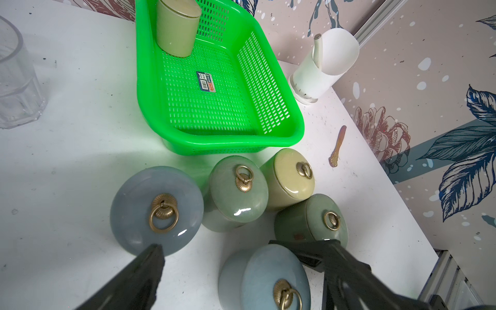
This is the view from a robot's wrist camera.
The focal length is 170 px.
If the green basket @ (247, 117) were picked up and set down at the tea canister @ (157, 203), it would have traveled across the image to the left.
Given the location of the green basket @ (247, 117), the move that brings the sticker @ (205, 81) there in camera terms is 9.2 centimetres to the right, 7.5 centimetres down and 0.7 centimetres forward.
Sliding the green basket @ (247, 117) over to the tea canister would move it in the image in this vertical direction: down.
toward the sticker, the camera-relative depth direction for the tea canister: farther
